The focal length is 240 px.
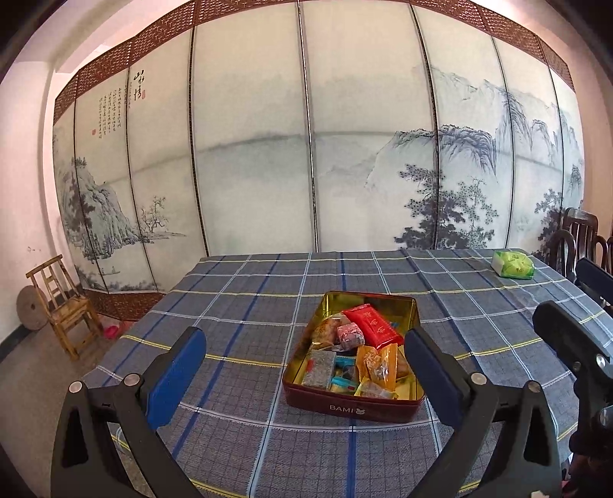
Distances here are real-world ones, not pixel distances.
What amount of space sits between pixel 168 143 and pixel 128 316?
1.25 meters

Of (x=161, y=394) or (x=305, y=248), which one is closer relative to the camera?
(x=161, y=394)

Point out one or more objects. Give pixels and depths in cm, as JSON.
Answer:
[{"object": "cloth", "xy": [238, 344], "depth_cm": 39.4}]

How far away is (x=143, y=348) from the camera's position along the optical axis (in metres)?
0.37

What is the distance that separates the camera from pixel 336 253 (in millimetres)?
790

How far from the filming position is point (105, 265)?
1.18 m

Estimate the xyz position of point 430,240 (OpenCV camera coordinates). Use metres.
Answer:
(0.523, -0.083, 0.886)

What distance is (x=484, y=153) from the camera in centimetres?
72.8

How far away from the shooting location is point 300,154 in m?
0.83

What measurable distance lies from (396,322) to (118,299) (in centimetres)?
174.3

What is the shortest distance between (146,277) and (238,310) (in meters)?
1.09

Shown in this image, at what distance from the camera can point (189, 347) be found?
9.0 cm

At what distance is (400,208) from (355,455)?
849 mm

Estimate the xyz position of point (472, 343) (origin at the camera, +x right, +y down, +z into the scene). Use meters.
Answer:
(0.301, 0.150, 0.327)

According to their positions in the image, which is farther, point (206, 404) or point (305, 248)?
point (305, 248)

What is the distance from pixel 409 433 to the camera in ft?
0.68

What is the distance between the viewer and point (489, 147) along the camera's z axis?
713 mm

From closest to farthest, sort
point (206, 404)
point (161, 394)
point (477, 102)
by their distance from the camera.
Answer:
1. point (161, 394)
2. point (206, 404)
3. point (477, 102)
